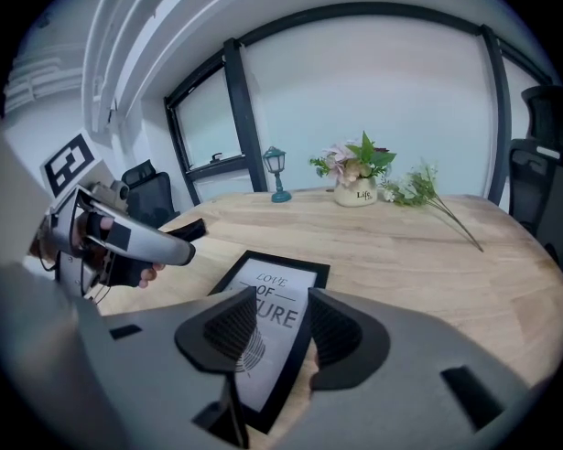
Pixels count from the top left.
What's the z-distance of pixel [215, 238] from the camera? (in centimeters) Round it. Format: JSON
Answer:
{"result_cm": 34}
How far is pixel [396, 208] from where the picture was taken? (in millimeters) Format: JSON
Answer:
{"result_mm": 301}
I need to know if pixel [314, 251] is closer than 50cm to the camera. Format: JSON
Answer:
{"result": true}
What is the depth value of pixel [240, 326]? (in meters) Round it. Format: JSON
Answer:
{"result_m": 0.07}
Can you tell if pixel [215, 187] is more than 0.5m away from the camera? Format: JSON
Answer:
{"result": true}
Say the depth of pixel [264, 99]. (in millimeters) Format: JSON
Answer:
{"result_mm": 689}
